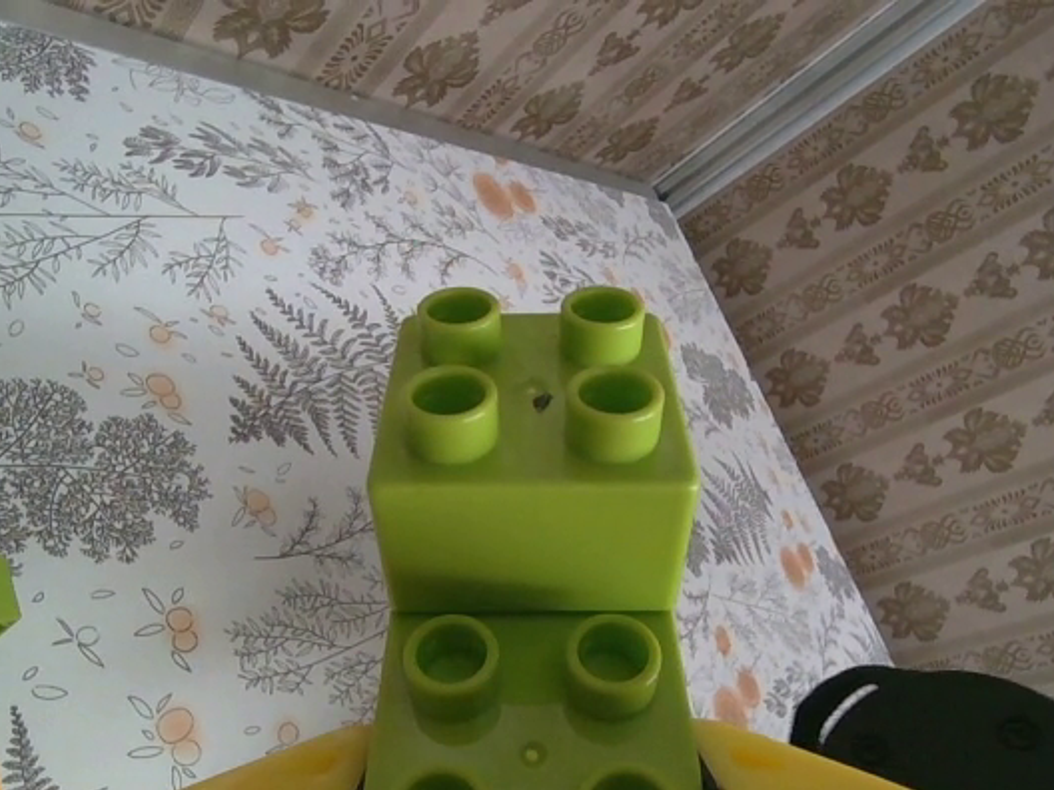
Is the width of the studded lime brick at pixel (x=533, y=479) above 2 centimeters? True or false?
true
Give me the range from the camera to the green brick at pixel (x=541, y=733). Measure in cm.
about 7.5 centimeters
